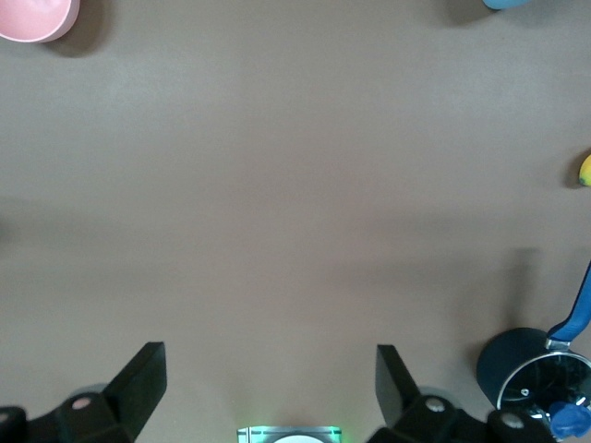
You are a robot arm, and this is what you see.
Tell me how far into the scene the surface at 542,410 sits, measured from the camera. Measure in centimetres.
Looks like 57.8 cm.

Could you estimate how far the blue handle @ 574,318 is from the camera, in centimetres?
I'd say 52.7 cm.

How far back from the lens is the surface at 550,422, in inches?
Maybe 21.1 in.

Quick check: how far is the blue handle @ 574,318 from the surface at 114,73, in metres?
Estimated: 0.767 m.

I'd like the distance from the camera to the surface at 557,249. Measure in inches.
Maybe 23.3 in.

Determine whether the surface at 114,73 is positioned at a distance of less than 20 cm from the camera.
No

